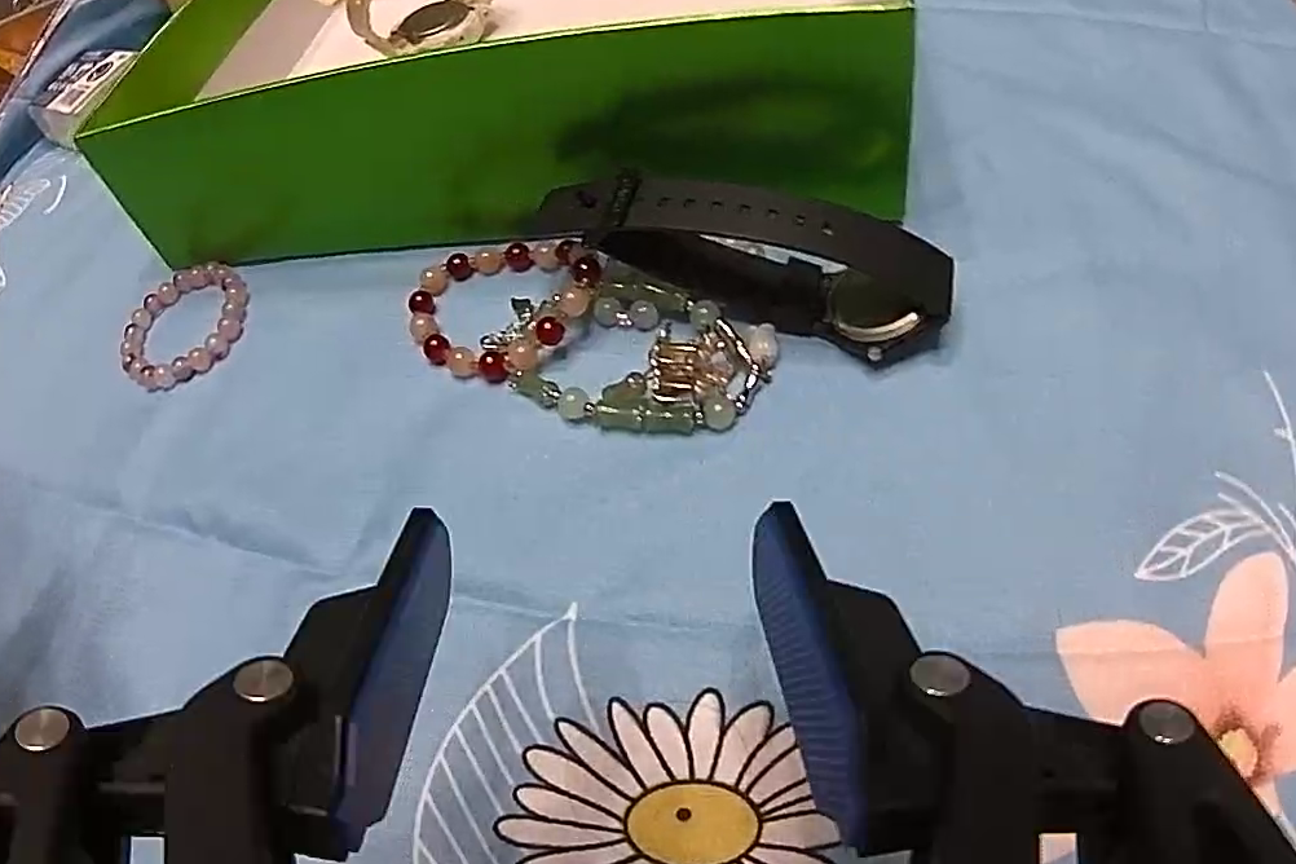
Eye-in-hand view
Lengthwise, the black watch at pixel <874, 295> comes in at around 10 cm.
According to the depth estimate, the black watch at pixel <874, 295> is 20 cm from the camera.
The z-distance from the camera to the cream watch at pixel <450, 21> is 32 cm.
